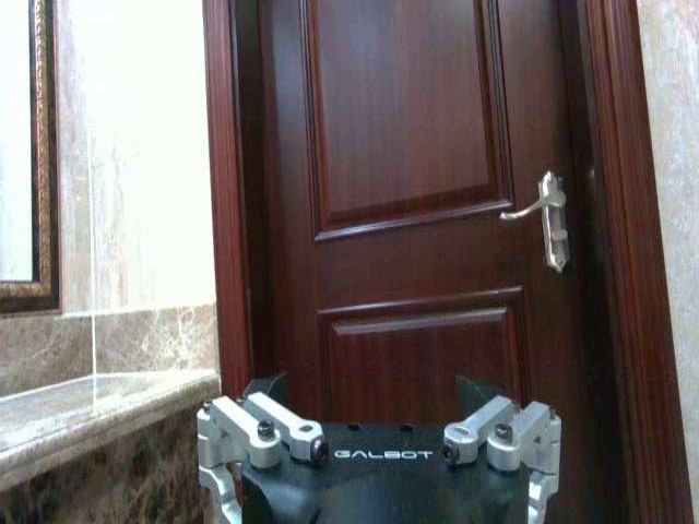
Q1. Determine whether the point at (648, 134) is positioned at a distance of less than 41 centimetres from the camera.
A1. no

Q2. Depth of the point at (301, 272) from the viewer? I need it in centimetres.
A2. It's about 85.9 centimetres away.

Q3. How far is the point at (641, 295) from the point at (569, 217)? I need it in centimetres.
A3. That's roughly 16.8 centimetres.

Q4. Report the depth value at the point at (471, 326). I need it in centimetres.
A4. 74.4 centimetres from the camera.

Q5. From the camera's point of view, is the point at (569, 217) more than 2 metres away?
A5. no

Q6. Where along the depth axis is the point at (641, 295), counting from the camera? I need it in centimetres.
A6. Roughly 55.8 centimetres from the viewpoint.

